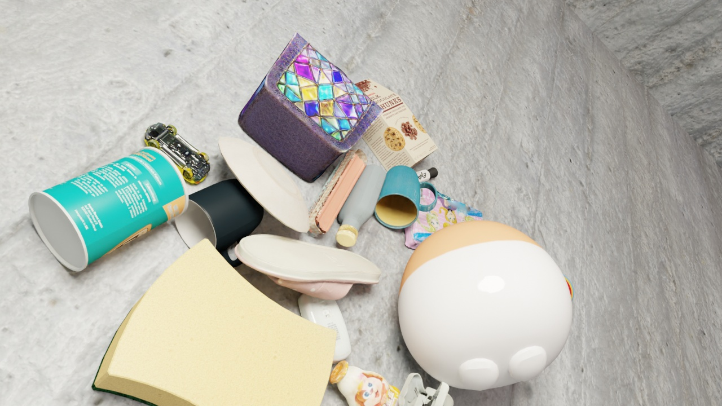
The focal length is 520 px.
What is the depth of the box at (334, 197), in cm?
88.0
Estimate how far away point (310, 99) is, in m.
0.85
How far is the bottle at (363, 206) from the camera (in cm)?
89.5
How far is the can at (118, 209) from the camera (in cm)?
62.8
